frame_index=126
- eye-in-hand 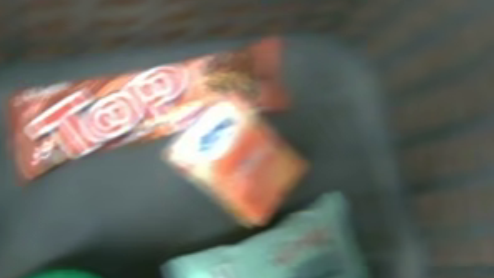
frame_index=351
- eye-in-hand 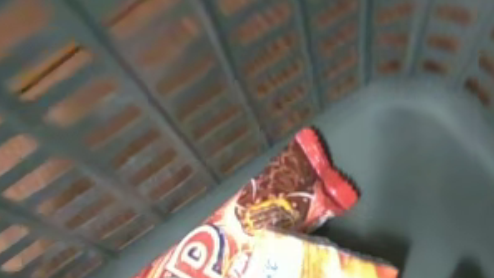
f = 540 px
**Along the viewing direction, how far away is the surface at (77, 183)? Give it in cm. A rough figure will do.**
23

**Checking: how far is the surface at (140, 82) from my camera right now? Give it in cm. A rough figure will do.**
20

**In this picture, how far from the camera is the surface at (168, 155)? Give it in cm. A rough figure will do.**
25

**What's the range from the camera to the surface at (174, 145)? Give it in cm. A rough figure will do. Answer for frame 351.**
25

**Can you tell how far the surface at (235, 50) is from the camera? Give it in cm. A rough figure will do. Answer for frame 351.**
22

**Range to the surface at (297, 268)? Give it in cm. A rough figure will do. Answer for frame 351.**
26

